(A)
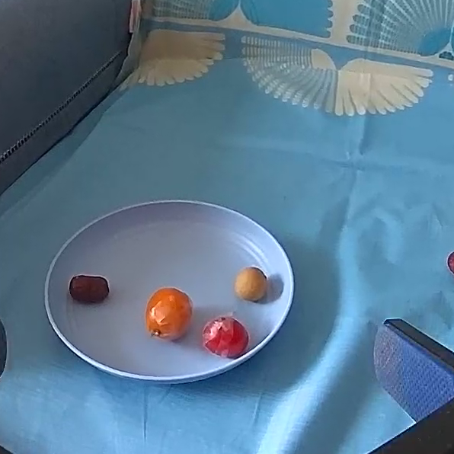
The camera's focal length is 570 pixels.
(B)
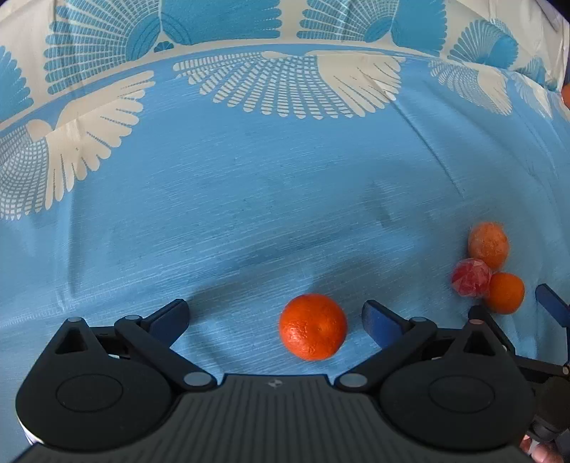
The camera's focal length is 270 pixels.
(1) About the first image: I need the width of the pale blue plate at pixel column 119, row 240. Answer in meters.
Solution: Roughly 0.197 metres.
